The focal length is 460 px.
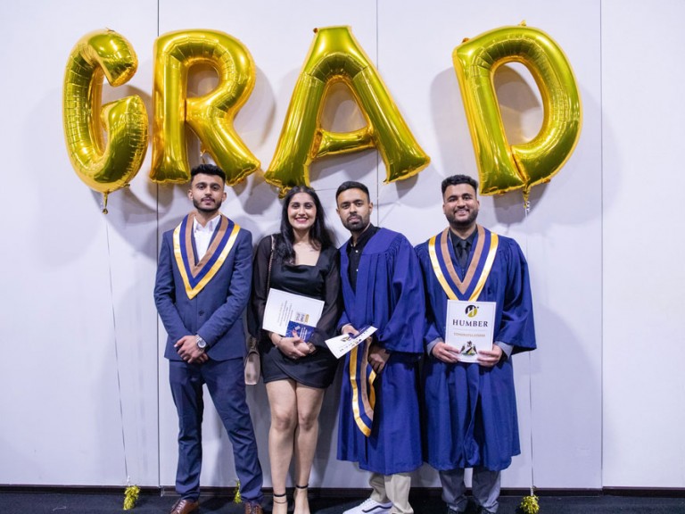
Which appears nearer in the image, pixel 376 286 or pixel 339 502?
pixel 376 286

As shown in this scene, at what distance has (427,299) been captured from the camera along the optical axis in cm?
224

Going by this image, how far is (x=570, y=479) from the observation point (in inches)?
103

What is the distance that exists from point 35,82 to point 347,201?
2065mm

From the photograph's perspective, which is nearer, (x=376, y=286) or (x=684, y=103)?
(x=376, y=286)

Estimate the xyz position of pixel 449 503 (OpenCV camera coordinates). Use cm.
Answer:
(53, 122, 228)

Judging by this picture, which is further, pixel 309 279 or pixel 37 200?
pixel 37 200

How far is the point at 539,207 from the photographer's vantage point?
2.59 metres

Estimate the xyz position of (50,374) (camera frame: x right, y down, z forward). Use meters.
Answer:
(-1.75, 0.70, 2.77)

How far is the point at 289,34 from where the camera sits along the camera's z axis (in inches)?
104

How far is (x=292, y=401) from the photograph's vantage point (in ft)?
7.41

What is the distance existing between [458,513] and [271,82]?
2.50 m

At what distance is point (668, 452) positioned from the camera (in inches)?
103

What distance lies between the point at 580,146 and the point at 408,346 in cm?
153

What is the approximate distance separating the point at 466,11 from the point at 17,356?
332 centimetres

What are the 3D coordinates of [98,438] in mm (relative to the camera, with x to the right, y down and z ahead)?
(-1448, 1077, 2746)

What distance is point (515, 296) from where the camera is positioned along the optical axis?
2.19 metres

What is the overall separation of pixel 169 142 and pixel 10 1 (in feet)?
4.69

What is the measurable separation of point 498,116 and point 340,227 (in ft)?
3.35

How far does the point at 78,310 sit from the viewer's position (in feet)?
9.02

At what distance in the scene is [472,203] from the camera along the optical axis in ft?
7.13
